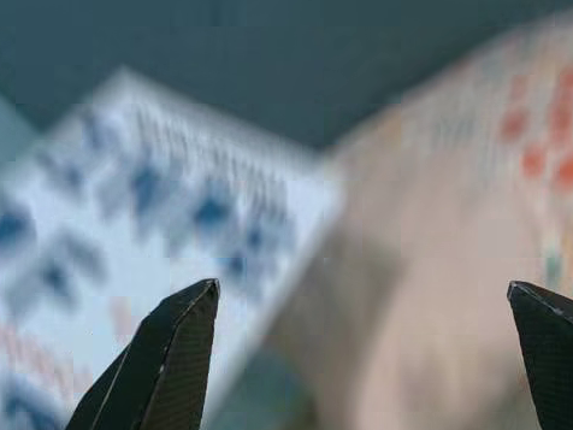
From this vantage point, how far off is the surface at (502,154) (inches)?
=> About 17.2 in from the camera.
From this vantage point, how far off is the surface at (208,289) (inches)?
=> About 4.2 in from the camera.
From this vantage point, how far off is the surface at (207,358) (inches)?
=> About 4.0 in from the camera.
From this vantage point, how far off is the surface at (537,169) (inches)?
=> About 16.1 in from the camera.
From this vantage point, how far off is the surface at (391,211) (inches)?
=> About 18.0 in from the camera.
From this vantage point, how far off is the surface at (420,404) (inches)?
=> About 13.9 in from the camera.
